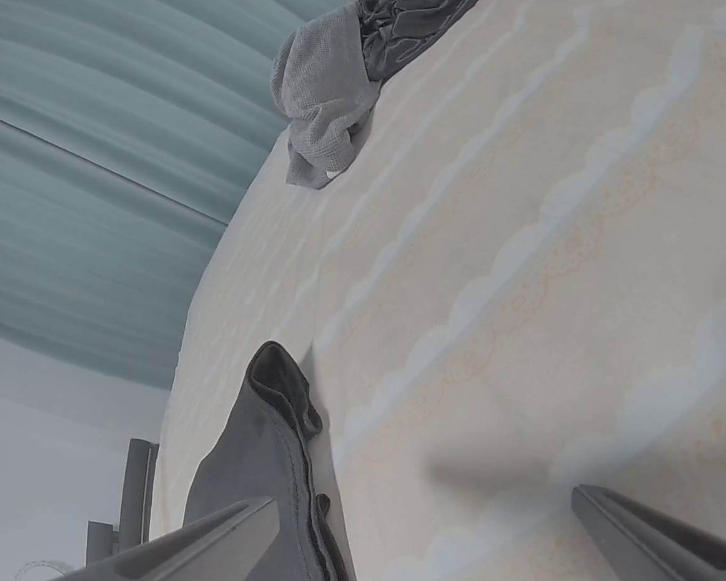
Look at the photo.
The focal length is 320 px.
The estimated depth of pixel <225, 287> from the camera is 69.2 centimeters.
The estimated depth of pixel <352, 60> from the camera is 35.2 centimeters.
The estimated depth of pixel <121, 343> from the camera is 199.6 centimeters.
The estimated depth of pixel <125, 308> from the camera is 184.3 centimeters.
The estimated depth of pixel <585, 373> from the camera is 7.9 centimeters.
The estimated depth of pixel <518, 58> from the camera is 17.2 centimeters.
